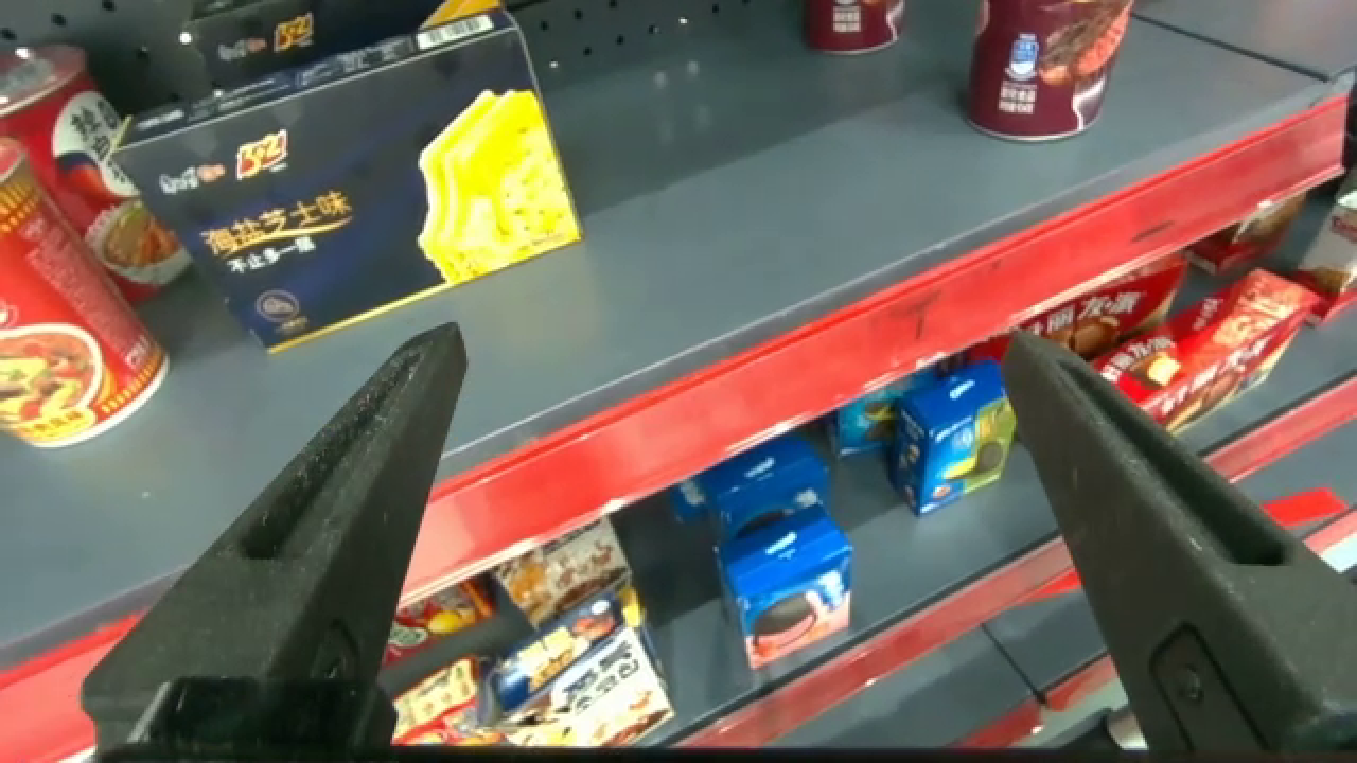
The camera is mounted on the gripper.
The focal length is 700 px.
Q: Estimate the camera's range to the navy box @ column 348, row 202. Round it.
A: I'd say 29 centimeters.
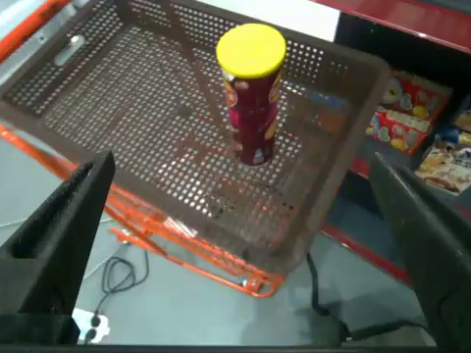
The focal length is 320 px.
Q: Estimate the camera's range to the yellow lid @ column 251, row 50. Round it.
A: I'd say 34 centimeters.
